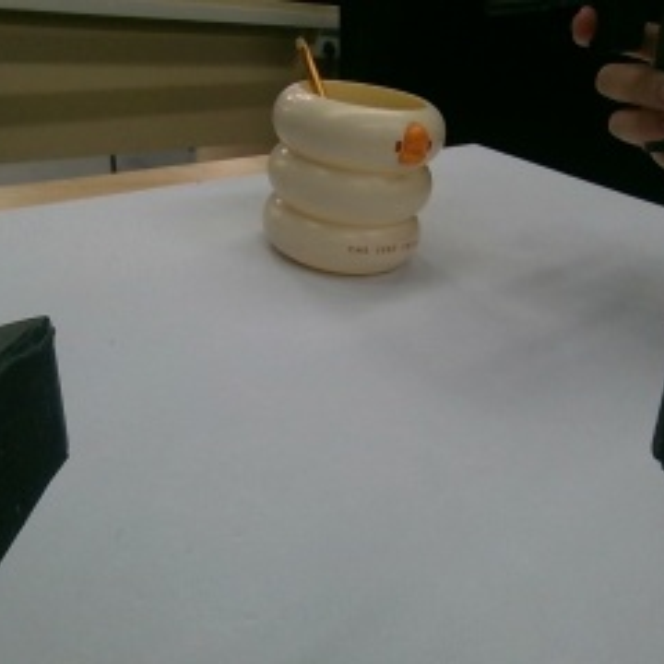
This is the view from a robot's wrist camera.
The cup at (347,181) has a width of 0.10m.
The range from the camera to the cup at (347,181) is 0.34m.
